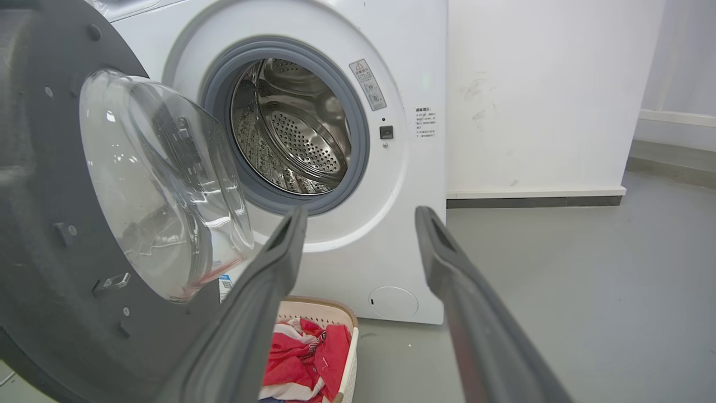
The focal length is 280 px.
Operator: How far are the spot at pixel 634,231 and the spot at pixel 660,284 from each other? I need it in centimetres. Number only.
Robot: 25.3
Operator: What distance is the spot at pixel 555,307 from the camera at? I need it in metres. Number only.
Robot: 0.667
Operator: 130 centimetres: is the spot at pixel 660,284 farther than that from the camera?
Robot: no
